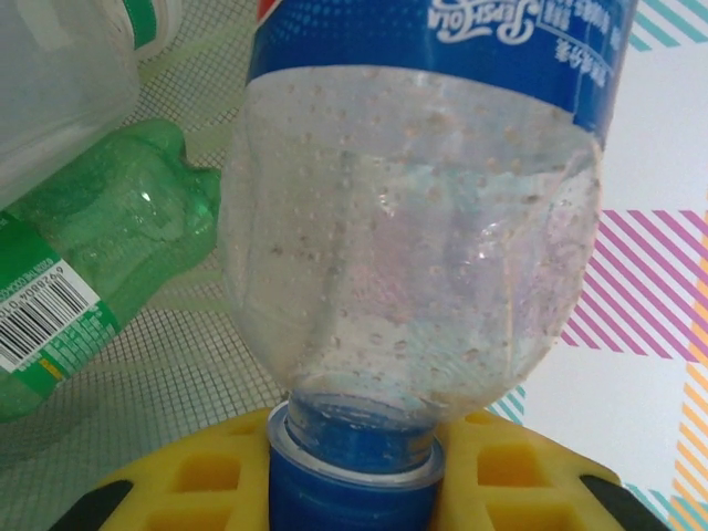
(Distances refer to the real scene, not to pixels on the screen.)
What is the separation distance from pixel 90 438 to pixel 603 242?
0.28 metres

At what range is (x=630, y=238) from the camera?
0.26 m

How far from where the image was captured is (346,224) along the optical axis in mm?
58

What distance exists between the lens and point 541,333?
0.213ft

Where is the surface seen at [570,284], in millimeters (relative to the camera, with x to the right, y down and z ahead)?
(34, 3, 66)

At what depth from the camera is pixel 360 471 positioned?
0.201 ft

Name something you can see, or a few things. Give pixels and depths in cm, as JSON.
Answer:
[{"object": "plaid wall", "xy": [664, 331], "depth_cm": 25.6}, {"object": "bin", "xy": [183, 352], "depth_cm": 17.7}, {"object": "blue-labelled bottle", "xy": [420, 276], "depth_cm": 5.7}]

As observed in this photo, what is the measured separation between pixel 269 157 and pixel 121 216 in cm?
10.7

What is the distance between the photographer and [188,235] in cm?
17.2

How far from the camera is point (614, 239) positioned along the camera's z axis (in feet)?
0.85

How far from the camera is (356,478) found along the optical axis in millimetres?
60

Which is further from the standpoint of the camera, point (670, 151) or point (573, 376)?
point (573, 376)

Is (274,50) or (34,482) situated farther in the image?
(34,482)

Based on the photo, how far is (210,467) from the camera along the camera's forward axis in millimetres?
70

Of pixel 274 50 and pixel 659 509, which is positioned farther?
pixel 659 509

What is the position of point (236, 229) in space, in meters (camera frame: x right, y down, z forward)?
(-0.018, -0.006, 0.070)

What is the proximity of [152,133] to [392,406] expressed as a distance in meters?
0.15

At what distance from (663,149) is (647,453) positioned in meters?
0.18
